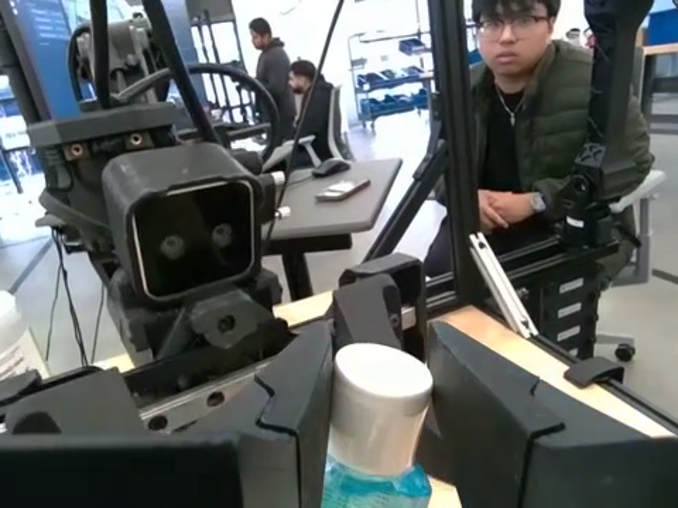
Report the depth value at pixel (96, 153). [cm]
20.2 centimetres
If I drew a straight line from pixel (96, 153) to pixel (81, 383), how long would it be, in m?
0.117 metres
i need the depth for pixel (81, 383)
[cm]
12.5 centimetres
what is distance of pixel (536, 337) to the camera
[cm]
55.5 centimetres
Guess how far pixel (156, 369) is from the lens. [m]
0.160 metres
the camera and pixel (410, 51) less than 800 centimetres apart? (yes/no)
yes
